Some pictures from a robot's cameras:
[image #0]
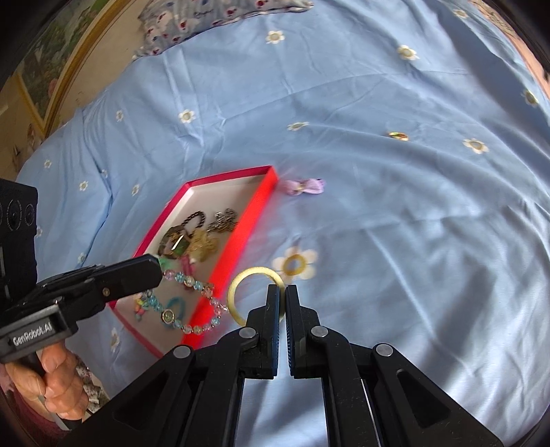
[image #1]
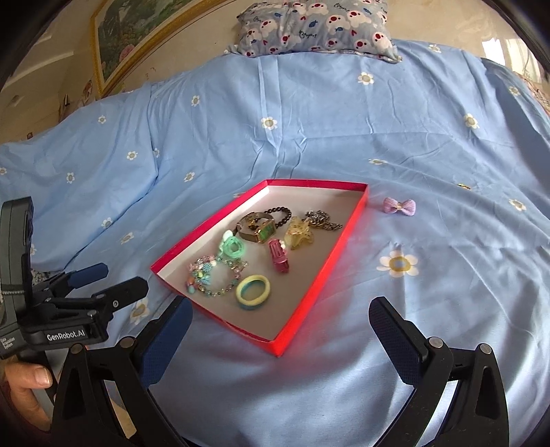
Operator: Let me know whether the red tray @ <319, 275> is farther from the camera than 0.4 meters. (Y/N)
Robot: N
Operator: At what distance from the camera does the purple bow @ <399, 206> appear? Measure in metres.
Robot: about 0.255 meters
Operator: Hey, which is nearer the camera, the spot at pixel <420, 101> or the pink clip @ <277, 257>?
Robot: the pink clip @ <277, 257>
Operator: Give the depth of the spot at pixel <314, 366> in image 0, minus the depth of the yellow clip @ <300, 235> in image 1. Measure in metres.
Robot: -0.194 meters
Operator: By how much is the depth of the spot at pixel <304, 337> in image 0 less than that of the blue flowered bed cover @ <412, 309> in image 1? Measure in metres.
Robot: 0.069 meters
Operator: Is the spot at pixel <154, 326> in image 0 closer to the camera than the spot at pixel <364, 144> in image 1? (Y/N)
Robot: Y
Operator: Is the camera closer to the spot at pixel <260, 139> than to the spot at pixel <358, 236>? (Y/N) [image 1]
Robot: N
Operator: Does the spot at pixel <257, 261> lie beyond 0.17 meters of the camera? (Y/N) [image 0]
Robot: Y
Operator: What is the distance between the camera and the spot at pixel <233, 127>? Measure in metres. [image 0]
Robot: about 0.475 meters
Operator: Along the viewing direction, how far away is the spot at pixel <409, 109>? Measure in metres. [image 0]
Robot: about 0.292 meters
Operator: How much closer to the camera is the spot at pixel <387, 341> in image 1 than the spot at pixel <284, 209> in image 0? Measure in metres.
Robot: 0.183 meters
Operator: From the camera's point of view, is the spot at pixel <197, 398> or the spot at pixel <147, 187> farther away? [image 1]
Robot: the spot at pixel <147, 187>
